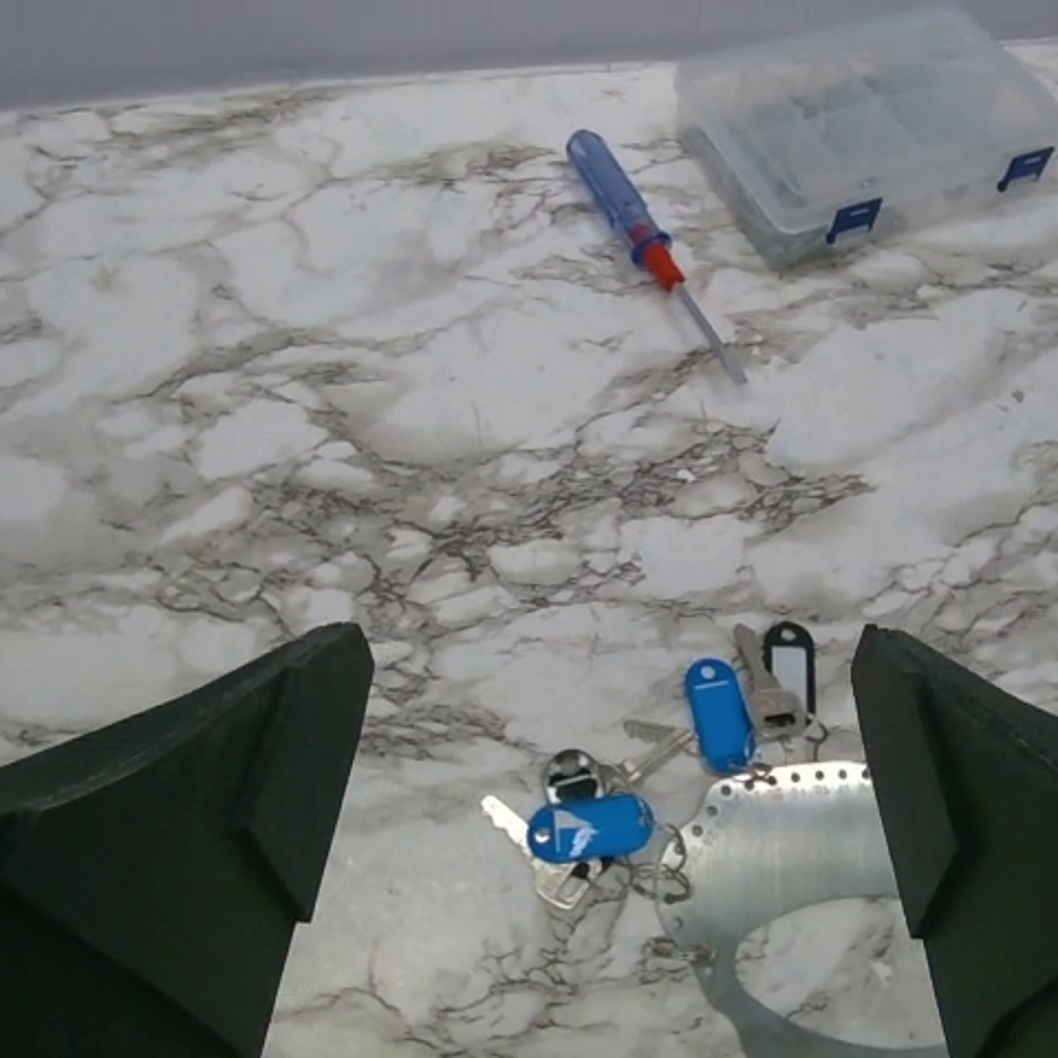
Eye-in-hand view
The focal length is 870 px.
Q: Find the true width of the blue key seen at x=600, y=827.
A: 2.1 centimeters.
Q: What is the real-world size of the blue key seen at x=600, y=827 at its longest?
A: 4.7 centimeters.
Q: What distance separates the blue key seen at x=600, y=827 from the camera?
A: 32.1 centimeters.
